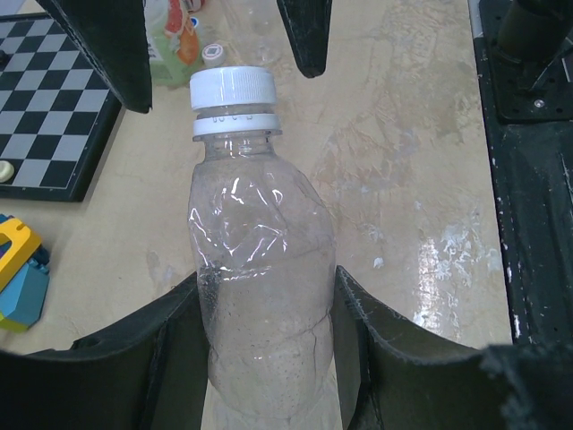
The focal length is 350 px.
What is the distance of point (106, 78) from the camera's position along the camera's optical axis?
0.143 meters

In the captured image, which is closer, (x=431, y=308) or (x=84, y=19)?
(x=84, y=19)

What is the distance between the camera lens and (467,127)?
1.203ft

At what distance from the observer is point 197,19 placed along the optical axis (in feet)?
1.630

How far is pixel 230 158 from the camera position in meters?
0.115

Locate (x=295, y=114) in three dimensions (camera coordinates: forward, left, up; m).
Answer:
(0.405, -0.004, 0.120)

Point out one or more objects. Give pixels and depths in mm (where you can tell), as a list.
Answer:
- white bottle cap (232, 86): 111 mm
- clear crumpled bottle (260, 269)

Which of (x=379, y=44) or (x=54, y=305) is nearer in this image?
(x=54, y=305)

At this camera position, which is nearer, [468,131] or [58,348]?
[58,348]

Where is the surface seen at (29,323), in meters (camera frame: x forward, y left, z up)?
(0.330, 0.251, -0.101)

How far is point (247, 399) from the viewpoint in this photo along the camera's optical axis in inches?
4.22

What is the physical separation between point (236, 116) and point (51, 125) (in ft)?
1.387

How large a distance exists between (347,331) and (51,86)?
0.529 m

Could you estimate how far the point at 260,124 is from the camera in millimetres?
116

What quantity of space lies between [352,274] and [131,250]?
22.6 cm

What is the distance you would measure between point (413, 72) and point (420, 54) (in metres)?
0.031

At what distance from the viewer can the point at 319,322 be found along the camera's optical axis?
0.379 ft

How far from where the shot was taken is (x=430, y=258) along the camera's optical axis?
314mm
